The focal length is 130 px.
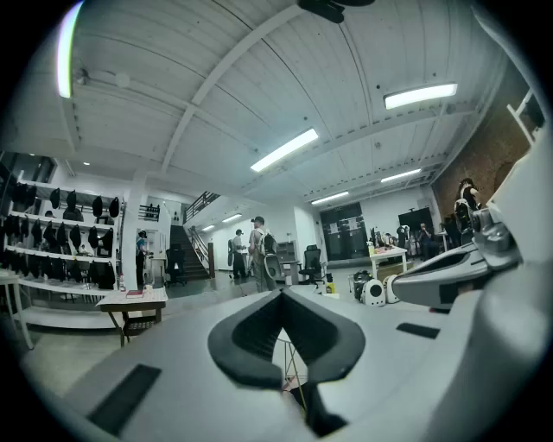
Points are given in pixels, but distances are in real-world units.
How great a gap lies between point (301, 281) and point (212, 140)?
3888 millimetres

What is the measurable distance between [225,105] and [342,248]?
545.6cm

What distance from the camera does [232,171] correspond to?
8.799 feet

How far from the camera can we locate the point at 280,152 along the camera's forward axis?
177.8 centimetres

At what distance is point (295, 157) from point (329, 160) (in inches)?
31.80

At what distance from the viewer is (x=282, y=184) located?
3.479 metres

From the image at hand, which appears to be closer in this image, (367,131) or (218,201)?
(367,131)

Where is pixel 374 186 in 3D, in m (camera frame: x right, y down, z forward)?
(3.193, -1.226, 3.691)

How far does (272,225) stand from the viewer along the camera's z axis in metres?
4.164

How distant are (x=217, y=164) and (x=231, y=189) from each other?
945 millimetres

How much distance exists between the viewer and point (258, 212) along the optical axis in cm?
452.8

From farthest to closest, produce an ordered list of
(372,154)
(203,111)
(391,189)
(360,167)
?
1. (391,189)
2. (360,167)
3. (372,154)
4. (203,111)

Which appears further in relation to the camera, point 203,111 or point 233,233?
point 233,233

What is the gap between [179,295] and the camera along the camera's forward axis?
76.98 inches

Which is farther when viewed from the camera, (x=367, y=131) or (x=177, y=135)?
(x=367, y=131)

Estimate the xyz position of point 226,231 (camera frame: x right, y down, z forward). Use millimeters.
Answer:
(-2170, 381, 5282)

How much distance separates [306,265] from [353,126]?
3451 millimetres

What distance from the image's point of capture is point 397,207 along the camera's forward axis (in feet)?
12.522

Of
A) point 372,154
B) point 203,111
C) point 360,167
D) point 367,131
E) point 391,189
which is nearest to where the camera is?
point 203,111

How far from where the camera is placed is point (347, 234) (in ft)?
15.776

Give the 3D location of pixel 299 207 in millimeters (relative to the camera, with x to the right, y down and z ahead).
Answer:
(680, -492, 4173)

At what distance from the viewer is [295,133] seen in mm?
1871

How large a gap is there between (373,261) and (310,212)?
3.213m
